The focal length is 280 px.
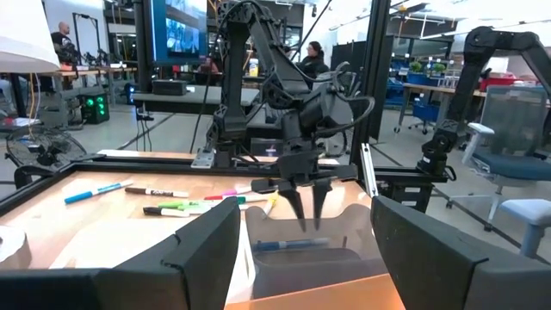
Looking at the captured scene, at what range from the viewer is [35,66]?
31.1 centimetres

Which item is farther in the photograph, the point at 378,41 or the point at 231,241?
the point at 378,41

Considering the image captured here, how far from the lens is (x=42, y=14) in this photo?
1.055 feet

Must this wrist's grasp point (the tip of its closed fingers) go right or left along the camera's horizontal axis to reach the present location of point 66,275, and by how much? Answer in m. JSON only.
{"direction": "left", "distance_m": 0.037}

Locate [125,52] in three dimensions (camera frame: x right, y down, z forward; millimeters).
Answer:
(-2842, -1952, 5148)

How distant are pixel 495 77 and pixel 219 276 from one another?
14.650 ft

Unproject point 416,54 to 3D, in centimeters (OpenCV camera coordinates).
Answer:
(262.1, -195.0, 523.6)

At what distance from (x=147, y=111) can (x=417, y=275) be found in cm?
118.3

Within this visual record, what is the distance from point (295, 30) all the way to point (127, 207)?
514.7cm

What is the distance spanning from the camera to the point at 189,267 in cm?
6.1

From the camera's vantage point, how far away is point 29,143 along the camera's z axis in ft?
7.241

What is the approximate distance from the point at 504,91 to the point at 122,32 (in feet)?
18.940

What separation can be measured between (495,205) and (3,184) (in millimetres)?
4216

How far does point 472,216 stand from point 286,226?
250.6cm

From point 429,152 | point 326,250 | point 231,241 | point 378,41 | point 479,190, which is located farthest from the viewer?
point 479,190

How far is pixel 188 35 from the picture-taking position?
1272 mm

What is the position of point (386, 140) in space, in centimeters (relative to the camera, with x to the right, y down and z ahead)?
(177.9, -27.8, 456.7)

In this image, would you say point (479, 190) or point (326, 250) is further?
point (479, 190)

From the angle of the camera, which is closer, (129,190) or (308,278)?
(308,278)

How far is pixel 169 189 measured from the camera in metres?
0.631

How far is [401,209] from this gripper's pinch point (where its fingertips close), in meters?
0.036

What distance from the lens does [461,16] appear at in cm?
477.1

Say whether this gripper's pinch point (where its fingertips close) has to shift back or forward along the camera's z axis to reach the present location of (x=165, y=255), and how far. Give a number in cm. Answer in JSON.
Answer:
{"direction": "back", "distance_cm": 4.7}

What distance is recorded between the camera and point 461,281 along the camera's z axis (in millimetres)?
61

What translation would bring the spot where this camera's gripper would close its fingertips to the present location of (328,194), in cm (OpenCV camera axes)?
(11.2, 6.9, 56.3)

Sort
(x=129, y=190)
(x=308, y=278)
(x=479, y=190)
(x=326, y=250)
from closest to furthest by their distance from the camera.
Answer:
1. (x=308, y=278)
2. (x=326, y=250)
3. (x=129, y=190)
4. (x=479, y=190)

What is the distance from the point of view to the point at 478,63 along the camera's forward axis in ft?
2.247
